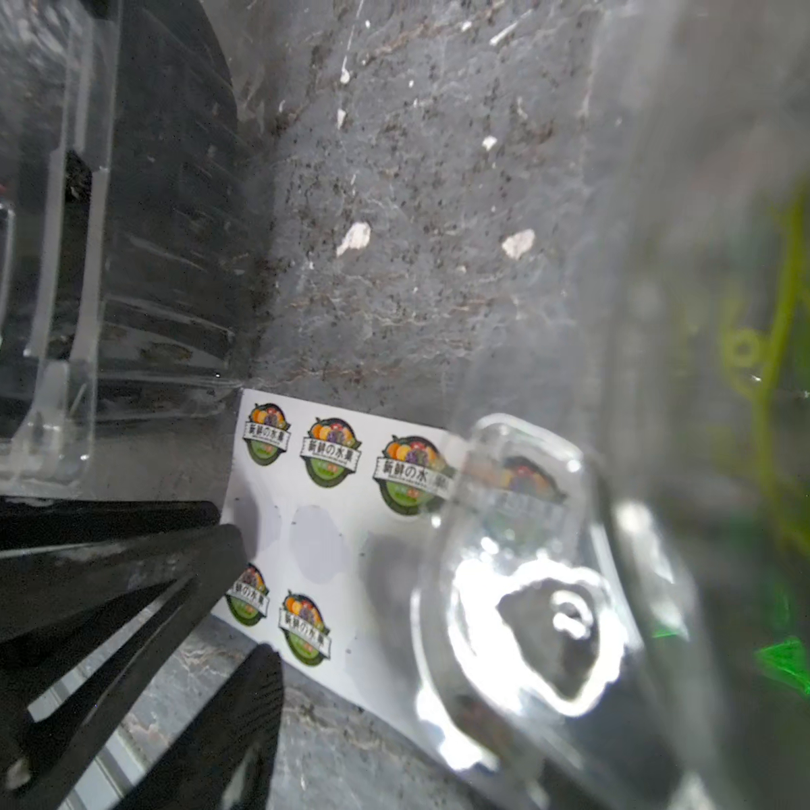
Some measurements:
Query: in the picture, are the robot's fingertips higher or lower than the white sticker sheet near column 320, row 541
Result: lower
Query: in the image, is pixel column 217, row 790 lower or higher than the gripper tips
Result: lower
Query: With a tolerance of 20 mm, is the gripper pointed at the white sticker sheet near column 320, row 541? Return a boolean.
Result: false
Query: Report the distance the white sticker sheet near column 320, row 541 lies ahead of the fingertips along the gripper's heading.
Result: around 40 mm
